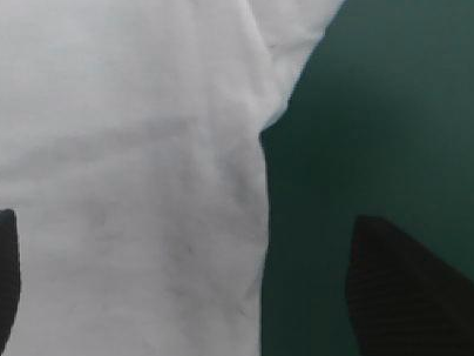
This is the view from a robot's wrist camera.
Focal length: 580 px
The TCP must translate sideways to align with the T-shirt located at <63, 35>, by 3 centimeters to the left.
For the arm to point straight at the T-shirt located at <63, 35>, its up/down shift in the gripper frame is 4 centimeters up.
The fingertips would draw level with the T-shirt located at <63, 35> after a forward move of 5 centimeters.
